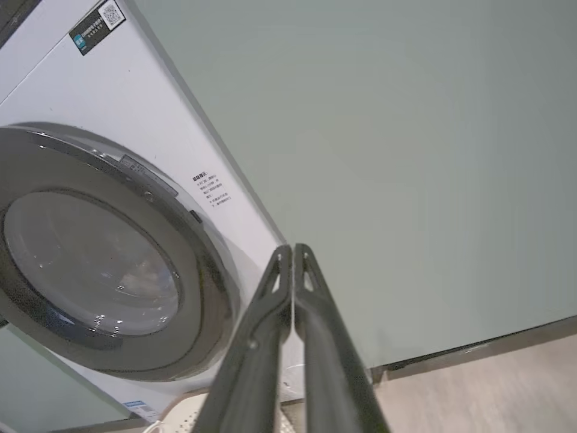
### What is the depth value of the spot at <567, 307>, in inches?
16.9 in

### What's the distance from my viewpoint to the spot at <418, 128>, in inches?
12.3 in

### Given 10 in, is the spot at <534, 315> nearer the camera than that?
no

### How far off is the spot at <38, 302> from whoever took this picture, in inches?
20.0 in

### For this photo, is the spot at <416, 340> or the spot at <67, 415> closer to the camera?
the spot at <416, 340>

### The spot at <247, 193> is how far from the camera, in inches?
14.4 in

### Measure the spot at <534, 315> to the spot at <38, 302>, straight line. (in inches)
32.8 in

